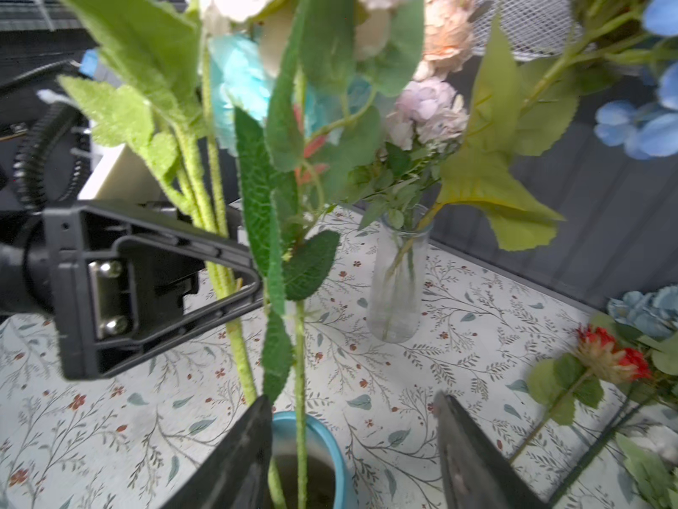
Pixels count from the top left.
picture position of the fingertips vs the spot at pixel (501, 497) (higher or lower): higher
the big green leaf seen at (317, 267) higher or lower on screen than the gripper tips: higher
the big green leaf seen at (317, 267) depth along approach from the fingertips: 5.6cm
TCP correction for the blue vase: left 1.8cm, down 8.2cm
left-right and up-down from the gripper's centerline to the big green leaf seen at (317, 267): left 1.8cm, up 1.8cm
